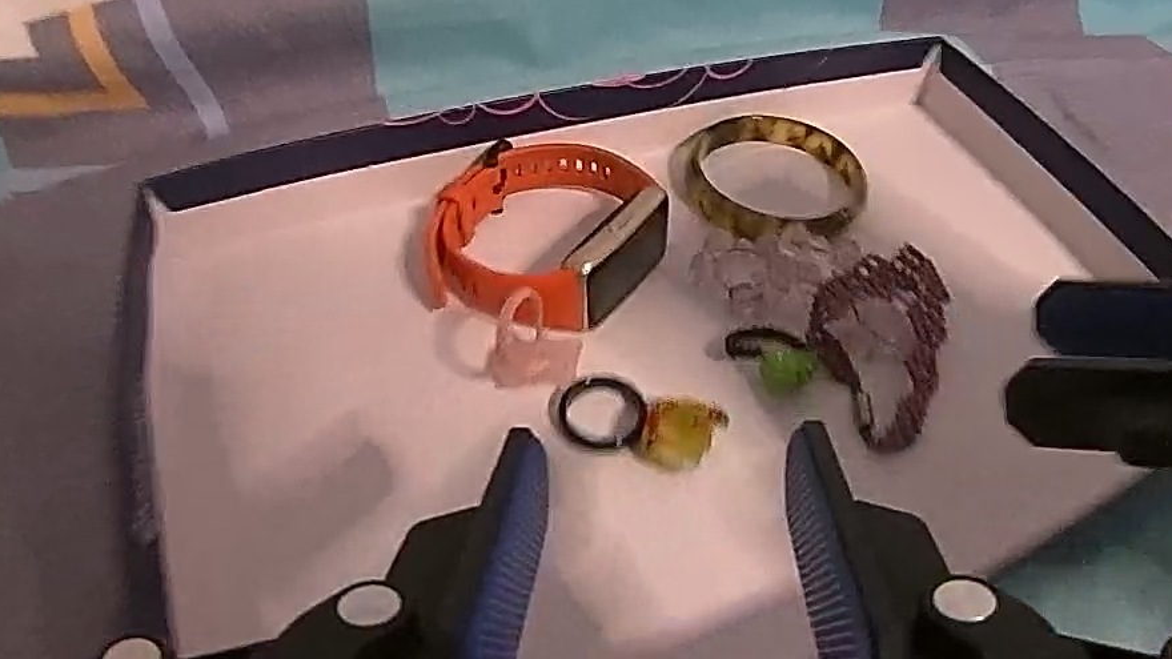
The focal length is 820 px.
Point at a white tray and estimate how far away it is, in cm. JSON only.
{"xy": [320, 412], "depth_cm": 19.3}
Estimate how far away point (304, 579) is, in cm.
15.9
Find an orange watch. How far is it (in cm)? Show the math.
Position in the image: (623, 249)
Edges: (433, 211), (662, 254)
Apparent size = sqrt((662 - 433)^2 + (254 - 211)^2) = 233 px
Actual size: about 6.7 cm
Depth = focal length * actual size / apparent size = 820 * 6.7 / 233 = 23.6 cm
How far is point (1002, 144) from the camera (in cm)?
29.4
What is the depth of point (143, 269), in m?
0.19
